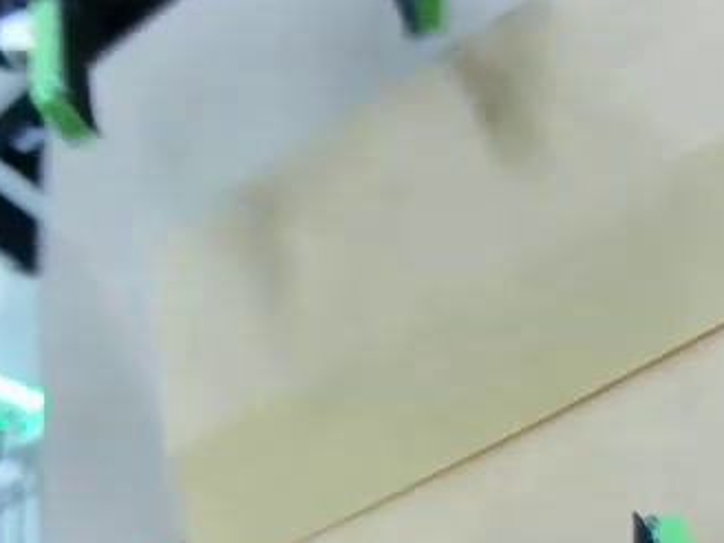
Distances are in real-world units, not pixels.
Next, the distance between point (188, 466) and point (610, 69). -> Somewhere around 18.0 cm.
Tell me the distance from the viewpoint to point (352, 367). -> Close to 22.4 cm.
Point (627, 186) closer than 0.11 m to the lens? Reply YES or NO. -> NO
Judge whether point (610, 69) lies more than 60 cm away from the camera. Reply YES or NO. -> NO
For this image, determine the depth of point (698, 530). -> It's about 15.5 cm away.
